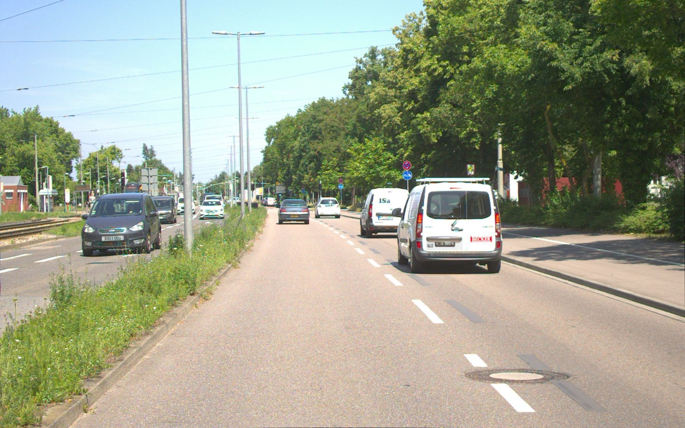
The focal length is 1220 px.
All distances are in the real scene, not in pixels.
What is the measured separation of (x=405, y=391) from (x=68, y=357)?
2.57 metres

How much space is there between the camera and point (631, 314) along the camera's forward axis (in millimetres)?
15632

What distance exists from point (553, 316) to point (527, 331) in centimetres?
168

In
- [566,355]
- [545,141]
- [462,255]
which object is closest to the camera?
[566,355]

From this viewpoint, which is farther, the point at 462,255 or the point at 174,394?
the point at 462,255

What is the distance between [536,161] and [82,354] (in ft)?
148

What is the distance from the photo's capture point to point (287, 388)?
9.59 m

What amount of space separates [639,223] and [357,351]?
26.7 metres

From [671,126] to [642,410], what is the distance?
30900mm

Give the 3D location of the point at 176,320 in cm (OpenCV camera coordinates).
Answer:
(-186, 124, 1383)

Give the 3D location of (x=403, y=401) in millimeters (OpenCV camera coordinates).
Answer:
(461, 1387, 8901)

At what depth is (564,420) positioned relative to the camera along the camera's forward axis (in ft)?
27.1

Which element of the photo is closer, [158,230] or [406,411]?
[406,411]

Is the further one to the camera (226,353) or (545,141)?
(545,141)

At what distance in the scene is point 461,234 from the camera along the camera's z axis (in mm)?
22773

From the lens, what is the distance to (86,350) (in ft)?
34.0

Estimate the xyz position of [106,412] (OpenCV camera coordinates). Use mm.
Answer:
(-1635, 1404, 8535)

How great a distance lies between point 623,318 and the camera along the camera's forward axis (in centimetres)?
1506

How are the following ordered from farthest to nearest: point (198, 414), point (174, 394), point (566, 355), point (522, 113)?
point (522, 113), point (566, 355), point (174, 394), point (198, 414)

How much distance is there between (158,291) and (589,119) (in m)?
28.9

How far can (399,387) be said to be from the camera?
31.6 feet

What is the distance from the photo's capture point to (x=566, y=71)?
36.9 m

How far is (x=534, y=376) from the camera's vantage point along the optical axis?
1043 centimetres
